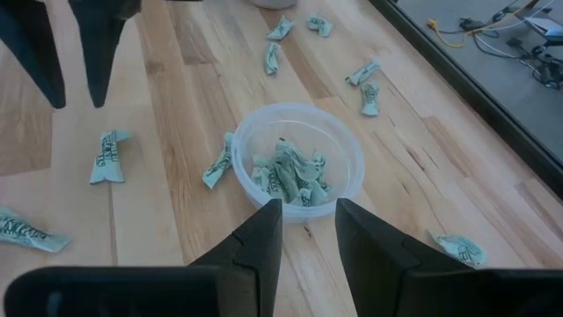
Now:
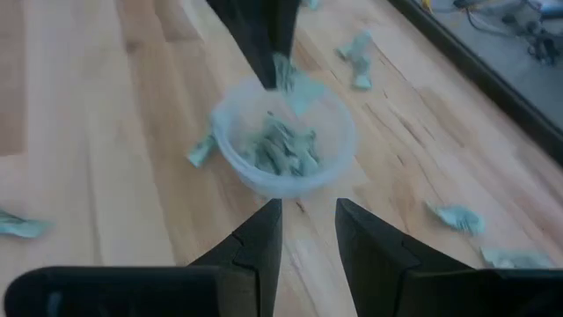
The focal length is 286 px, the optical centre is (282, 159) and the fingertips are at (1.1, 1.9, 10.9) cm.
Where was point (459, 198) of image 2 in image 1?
[461, 228]
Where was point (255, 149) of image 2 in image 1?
[267, 174]
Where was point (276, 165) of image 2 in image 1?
[287, 191]
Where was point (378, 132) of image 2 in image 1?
[385, 160]
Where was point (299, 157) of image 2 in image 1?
[309, 184]
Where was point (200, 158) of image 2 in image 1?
[214, 180]
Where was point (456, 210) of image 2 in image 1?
[459, 241]
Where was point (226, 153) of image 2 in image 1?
[239, 175]
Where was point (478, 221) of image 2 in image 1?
[480, 252]
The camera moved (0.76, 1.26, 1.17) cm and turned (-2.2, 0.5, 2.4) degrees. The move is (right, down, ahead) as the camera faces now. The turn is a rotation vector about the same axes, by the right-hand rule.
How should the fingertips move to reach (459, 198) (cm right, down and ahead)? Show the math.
In image 1: (461, 228)
Lens distortion: small
Corrected for the turn = (461, 228) rotated by (2.2, -0.5, -2.4) degrees = (459, 209)
Parallax in y = 209 - 198 = 11 px
Pixels from centre = 209 - 159 = 50 px
Depth = (focal length × move down - pixels from centre × move ahead) / parallax = (286 × 1.26 - 50 × 1.17) / 11 = (360.36 - 58.5) / 11 = 301.86 / 11 = 27.4 cm
Right of the camera ≈ 17.1 cm
Down from the camera ≈ 3.7 cm
Offset = (right, down, depth) - fingertips = (17.1, 3.7, 27.4) - (1.1, 1.9, 10.9) = (16.0, 1.8, 16.5) cm
Would closing now pinch that exact spot? no
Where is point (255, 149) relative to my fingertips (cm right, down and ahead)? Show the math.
In image 1: (267, 174)
Lens distortion: small
Corrected for the turn = (267, 174) rotated by (2.2, -0.5, -2.4) degrees = (265, 164)
Parallax in y = 164 - 149 = 15 px
Pixels from centre = 164 - 159 = 5 px
Depth = (focal length × move down - pixels from centre × move ahead) / parallax = (286 × 1.26 - 5 × 1.17) / 15 = (360.36 - 5.85) / 15 = 354.51 / 15 = 23.6 cm
Right of the camera = (x - centre x) × depth / focal length = (255 - 282) × 23.6 / 286 = -2.2 cm
Down from the camera = (y - centre y) × depth / focal length = (149 - 159) × 23.6 / 286 = -0.8 cm
Offset = (right, down, depth) - fingertips = (-2.2, -0.8, 23.6) - (1.1, 1.9, 10.9) = (-3.3, -2.7, 12.7) cm
Would closing now pinch that exact spot? no
